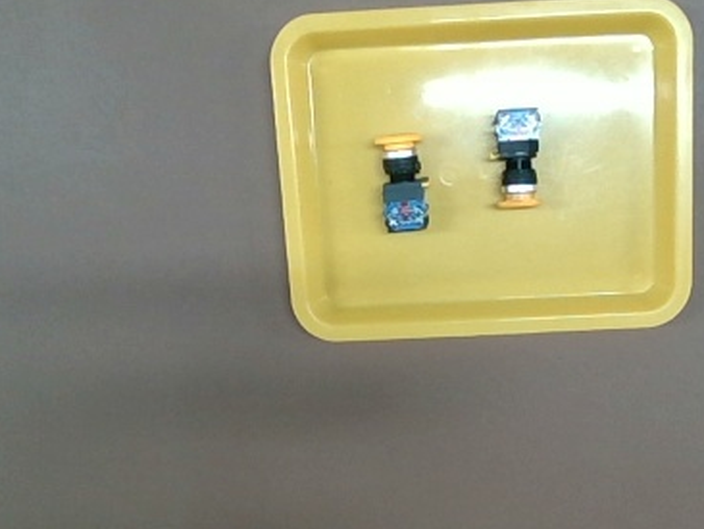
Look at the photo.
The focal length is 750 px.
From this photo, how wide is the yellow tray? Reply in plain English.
The yellow tray: about 33.3 cm.
